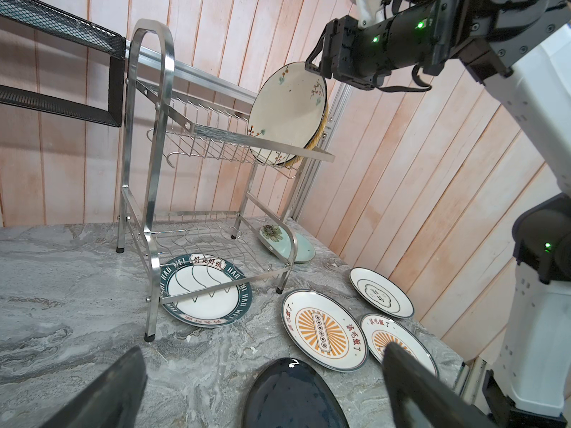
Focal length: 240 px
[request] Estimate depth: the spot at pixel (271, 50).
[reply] Estimated at 70.4 cm.
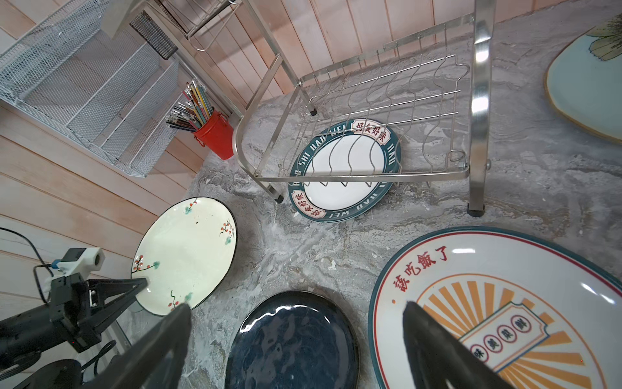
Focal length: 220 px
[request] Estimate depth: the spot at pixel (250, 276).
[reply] Estimated at 38.5 cm.
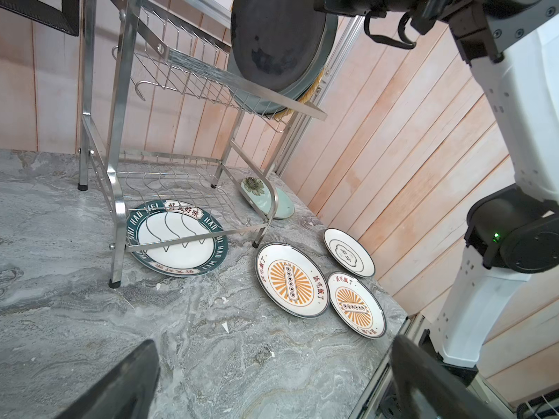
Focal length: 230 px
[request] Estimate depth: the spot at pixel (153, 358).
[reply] Estimated at 8.8 cm.
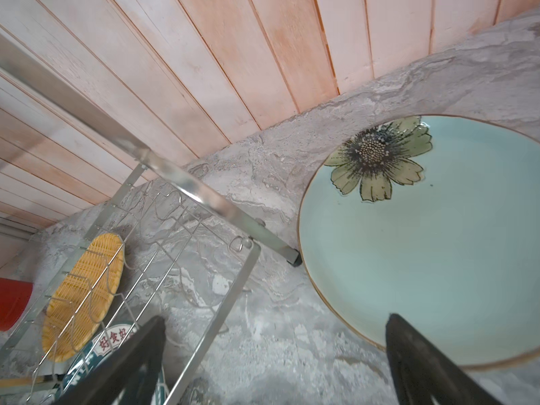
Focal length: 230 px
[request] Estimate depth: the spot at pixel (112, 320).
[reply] Estimated at 33.2 cm.
